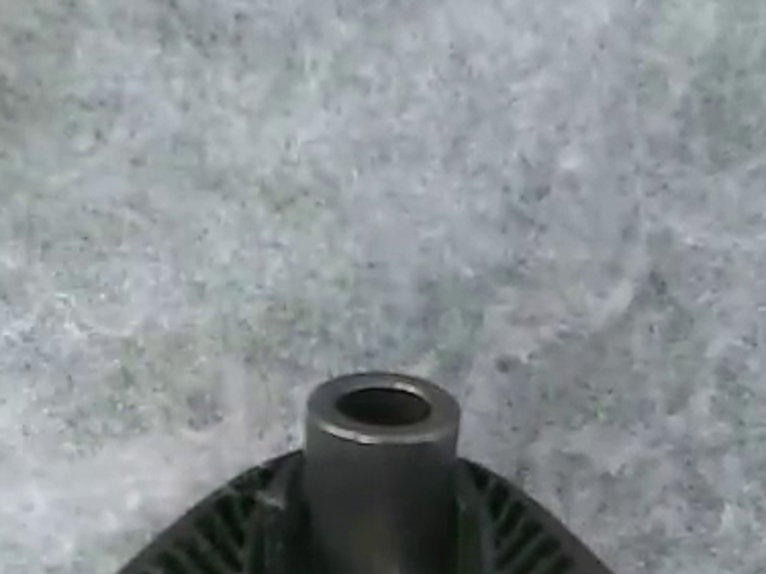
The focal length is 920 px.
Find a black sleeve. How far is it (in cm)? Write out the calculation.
Location: (378, 519)
Edge pixels: (308, 526), (455, 528)
Apparent size = √((455 - 308)² + (528 - 526)²) = 147 px
Actual size ≈ 1.9 cm
Distance from the camera = focal length × actual size / apparent size = 920 × 1.9 / 147 = 11.9 cm
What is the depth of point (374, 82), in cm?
14.6
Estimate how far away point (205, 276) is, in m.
0.145
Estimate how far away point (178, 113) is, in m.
0.144
